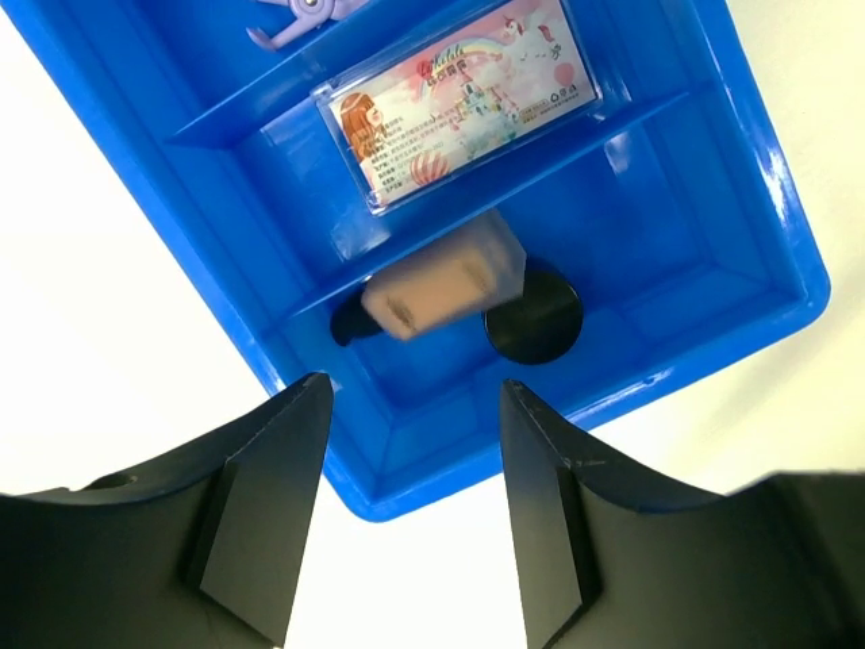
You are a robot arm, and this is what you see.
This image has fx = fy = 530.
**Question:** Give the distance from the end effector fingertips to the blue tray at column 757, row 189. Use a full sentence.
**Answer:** The Euclidean distance from the gripper fingertips to the blue tray is 13cm.

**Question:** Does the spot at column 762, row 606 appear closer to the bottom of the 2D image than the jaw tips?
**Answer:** Yes.

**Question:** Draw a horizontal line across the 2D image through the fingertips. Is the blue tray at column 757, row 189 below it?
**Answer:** No.

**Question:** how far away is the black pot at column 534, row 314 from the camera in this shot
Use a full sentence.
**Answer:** The range from the camera to the black pot is 25cm.

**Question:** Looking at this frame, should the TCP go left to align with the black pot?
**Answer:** no

